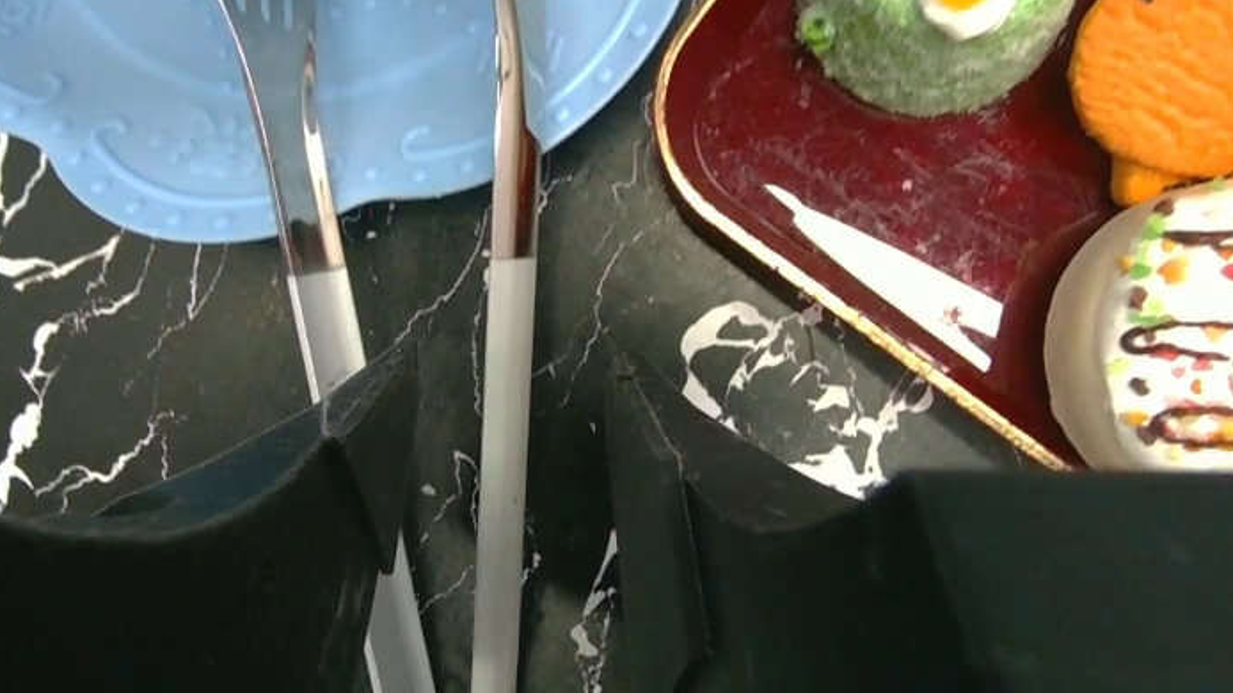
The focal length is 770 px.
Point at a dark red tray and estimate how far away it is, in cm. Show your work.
Pixel: (970, 187)
Endpoints: (654, 112), (1107, 171)
Span in the image = sqrt((1107 - 654)^2 + (171 - 112)^2) = 457 px
True span ≈ 9.9 cm
Distance from the camera = focal length * true span / span in the image = 770 * 9.9 / 457 = 16.7 cm
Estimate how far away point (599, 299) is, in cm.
18.6
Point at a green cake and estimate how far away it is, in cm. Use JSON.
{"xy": [924, 71], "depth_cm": 15.6}
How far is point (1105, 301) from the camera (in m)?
0.14
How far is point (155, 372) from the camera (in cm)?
20.9
